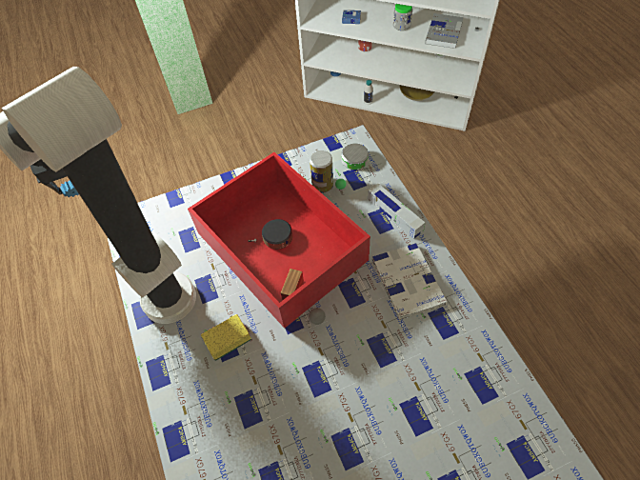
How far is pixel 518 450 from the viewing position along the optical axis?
1.14 metres

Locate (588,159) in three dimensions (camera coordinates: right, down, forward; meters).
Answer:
(1.312, -0.394, 2.512)

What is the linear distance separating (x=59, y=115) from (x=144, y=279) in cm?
52.8

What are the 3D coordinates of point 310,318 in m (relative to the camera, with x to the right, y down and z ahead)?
(-0.025, 0.198, 1.305)

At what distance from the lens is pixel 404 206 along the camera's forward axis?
1.46 m

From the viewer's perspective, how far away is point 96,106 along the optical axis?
0.74 metres

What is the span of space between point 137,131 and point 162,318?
1733mm

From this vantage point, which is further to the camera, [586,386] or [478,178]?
[478,178]

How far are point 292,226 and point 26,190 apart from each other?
69.26 inches

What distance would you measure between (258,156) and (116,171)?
176.9 centimetres

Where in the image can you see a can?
(277, 233)

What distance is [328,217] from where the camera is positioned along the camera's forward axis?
1.45 metres

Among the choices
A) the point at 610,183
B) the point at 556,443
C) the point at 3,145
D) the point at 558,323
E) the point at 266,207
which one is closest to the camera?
the point at 3,145

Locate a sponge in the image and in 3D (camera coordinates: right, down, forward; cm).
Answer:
(226, 337), at (-23.2, 24.1, 127.9)

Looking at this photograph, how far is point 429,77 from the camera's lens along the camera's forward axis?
255.5cm

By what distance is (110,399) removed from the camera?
1.98m

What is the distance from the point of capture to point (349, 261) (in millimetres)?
1333

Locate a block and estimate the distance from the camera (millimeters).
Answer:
[291, 283], 1332 millimeters

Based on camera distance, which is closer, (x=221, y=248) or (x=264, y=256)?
(x=221, y=248)

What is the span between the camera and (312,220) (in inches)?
59.16
